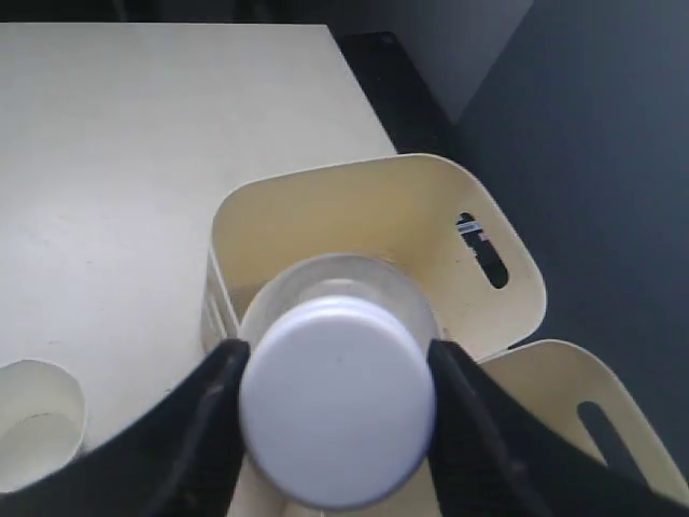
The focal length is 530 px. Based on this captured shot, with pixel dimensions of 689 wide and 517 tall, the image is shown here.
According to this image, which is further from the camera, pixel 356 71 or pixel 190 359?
pixel 356 71

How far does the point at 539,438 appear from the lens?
0.263 ft

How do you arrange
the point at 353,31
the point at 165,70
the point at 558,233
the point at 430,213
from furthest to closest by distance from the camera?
the point at 353,31
the point at 558,233
the point at 165,70
the point at 430,213

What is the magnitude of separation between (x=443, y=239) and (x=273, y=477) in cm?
44.9

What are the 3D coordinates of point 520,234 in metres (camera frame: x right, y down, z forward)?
(0.306, -0.002, 0.918)

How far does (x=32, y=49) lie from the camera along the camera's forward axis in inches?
22.35

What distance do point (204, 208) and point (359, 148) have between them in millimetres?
205

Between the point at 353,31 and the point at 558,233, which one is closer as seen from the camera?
the point at 558,233

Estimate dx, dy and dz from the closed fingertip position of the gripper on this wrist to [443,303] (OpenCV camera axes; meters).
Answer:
(0.097, 0.033, 0.393)

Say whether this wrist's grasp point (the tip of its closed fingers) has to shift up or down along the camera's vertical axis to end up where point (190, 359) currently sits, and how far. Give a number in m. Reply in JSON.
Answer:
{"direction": "down", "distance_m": 0.070}

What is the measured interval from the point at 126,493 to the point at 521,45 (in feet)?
3.064

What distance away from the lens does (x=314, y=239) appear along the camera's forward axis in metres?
0.477

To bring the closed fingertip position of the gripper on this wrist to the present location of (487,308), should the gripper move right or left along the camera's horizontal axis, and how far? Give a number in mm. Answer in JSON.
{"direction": "right", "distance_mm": 125}

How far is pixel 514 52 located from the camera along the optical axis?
89.0 cm

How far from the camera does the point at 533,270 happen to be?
418 mm

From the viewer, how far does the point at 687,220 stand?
684 millimetres

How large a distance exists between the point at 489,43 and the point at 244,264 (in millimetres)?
686

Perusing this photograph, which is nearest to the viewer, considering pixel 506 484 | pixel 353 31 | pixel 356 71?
pixel 506 484

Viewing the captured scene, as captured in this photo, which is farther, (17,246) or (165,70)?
(165,70)

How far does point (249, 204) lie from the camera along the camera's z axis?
390mm

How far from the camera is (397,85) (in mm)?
1019

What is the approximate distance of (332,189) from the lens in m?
0.430

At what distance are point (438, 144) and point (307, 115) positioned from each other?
0.395m

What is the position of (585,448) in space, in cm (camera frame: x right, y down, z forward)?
(18.6, 16.4, 41.2)

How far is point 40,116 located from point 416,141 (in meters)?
0.601

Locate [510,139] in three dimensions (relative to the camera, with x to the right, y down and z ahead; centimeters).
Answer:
(28.8, -16.5, 91.6)

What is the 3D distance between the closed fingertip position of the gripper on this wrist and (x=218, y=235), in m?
0.262
